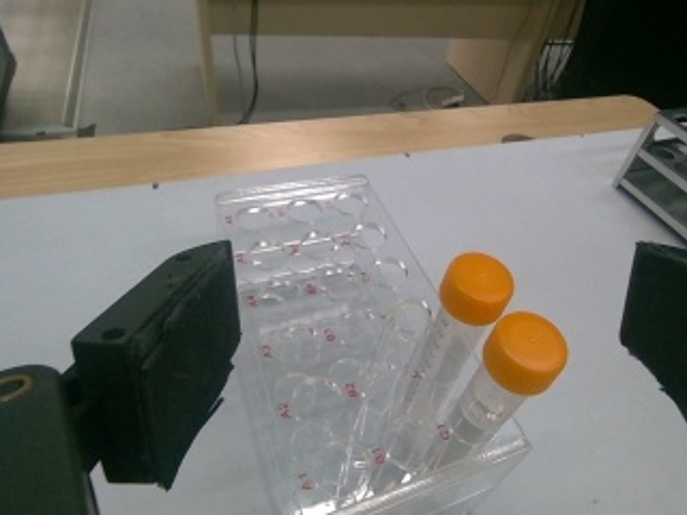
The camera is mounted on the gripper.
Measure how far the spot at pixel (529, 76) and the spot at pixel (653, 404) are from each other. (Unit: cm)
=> They're about 174.7 centimetres apart.
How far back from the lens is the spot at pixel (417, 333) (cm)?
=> 18.4 centimetres or so.
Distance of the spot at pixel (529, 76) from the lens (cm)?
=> The camera is 171.9 centimetres from the spot at pixel (529, 76).
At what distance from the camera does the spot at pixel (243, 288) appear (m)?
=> Close to 0.193 metres.
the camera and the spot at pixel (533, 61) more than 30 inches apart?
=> yes
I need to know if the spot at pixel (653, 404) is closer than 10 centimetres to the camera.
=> no
